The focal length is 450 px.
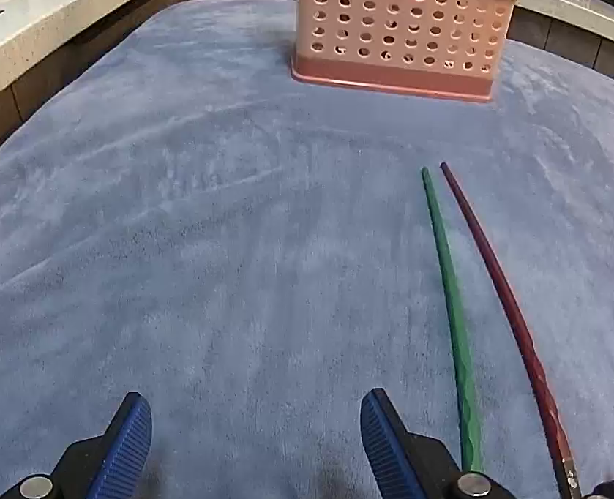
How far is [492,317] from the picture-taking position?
0.21 metres

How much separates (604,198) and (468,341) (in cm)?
20.5

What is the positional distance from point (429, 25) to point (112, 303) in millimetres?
308

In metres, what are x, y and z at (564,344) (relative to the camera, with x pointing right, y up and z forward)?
(0.134, -0.046, 0.201)

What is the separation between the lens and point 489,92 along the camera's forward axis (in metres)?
0.38

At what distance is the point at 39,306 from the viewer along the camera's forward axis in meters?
0.19

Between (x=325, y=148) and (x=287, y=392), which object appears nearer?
(x=287, y=392)

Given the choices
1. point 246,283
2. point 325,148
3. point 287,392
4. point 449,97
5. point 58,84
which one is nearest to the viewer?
point 287,392

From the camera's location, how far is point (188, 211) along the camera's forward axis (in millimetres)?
237

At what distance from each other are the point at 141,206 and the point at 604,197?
0.33 metres

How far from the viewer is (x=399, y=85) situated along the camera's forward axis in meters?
0.36

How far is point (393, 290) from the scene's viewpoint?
0.21 metres

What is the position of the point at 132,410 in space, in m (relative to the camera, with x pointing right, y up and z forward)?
(-0.044, -0.041, 0.105)

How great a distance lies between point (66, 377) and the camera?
0.16 meters

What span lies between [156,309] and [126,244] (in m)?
0.05

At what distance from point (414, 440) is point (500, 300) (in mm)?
145

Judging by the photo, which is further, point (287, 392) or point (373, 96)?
point (373, 96)

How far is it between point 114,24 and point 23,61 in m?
0.19

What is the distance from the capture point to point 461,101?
369 mm

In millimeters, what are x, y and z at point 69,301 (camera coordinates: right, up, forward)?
(-112, -23, 191)

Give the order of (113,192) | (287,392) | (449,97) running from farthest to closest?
(449,97) > (113,192) > (287,392)

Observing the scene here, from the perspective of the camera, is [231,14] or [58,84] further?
[231,14]

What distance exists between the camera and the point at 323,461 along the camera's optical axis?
15.4cm
